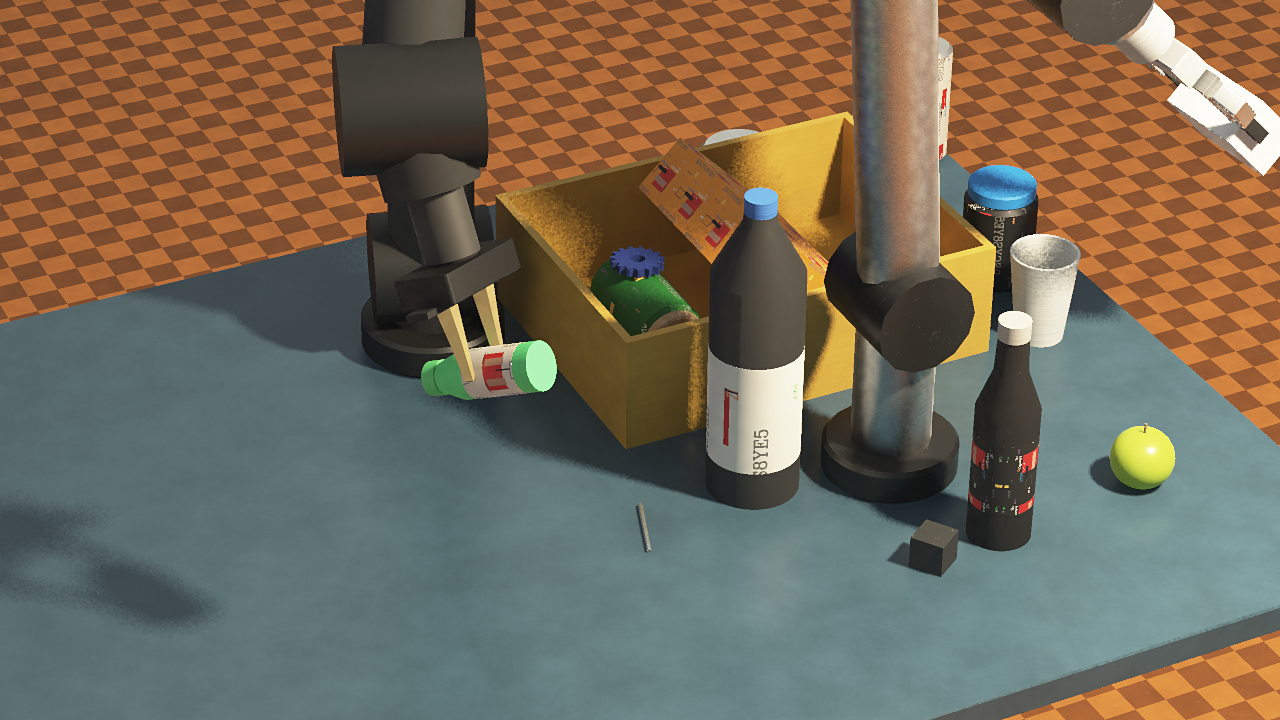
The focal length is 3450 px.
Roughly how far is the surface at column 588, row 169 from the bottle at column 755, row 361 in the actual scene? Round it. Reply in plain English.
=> Straight line: 2.0 m.
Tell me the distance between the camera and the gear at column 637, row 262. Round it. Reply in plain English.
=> The depth is 3.4 m.
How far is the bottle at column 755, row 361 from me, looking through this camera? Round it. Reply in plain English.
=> The depth is 3.1 m.
